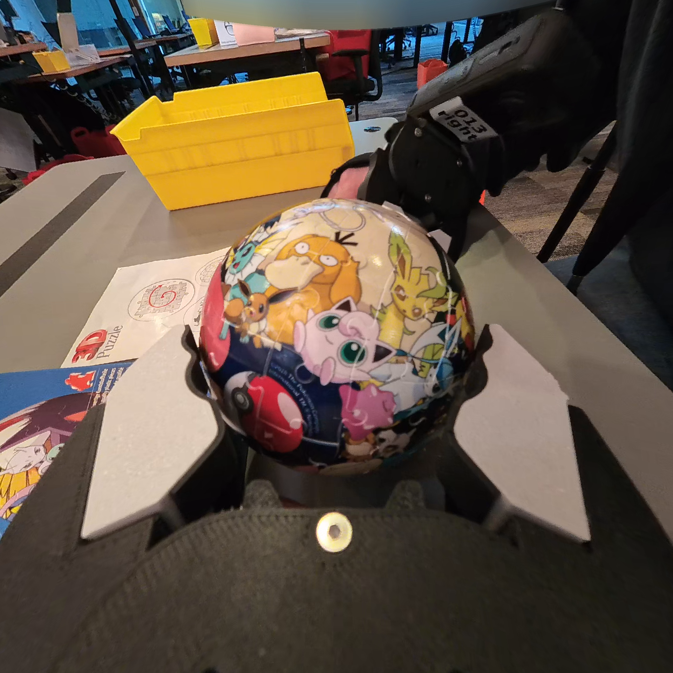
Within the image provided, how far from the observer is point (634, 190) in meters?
0.15

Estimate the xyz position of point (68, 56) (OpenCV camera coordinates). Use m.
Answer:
(-2.159, -2.255, 2.272)

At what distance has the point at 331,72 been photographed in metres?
1.97

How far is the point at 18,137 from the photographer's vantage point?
234.5 cm

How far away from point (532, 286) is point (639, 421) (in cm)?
12.8

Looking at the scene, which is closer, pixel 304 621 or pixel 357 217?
pixel 304 621

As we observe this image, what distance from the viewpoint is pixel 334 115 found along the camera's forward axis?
35.6 centimetres

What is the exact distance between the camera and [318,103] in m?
0.34

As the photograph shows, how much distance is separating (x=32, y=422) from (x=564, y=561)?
22.4 centimetres

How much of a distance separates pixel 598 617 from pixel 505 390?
0.161ft

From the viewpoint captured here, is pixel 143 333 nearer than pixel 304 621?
No

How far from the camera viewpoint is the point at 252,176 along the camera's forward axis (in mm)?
399

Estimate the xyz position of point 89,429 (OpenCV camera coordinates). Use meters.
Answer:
(-0.063, 0.024, 0.072)

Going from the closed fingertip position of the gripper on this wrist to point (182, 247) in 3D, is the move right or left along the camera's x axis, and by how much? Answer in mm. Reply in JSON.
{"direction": "left", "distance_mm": 192}

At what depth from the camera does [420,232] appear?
0.352ft

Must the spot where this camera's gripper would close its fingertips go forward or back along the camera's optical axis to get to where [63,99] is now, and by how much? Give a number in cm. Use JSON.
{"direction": "forward", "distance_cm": 215.6}

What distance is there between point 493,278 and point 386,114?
3820mm

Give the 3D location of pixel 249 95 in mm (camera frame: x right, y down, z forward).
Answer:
(-148, -409, 479)

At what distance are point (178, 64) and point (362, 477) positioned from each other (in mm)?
1874

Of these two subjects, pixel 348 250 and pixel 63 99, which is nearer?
pixel 348 250

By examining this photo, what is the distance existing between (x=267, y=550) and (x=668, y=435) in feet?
0.79

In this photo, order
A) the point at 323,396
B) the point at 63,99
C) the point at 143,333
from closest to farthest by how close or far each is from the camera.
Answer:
the point at 323,396 < the point at 143,333 < the point at 63,99

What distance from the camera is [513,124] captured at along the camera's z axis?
0.516ft

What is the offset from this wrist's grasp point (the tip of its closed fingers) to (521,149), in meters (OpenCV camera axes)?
(0.177, -0.168, 0.128)

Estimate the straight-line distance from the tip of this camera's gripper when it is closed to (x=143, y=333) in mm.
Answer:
210

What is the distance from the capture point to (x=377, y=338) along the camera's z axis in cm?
8.7

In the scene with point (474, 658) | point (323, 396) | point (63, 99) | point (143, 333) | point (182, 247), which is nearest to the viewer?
point (474, 658)
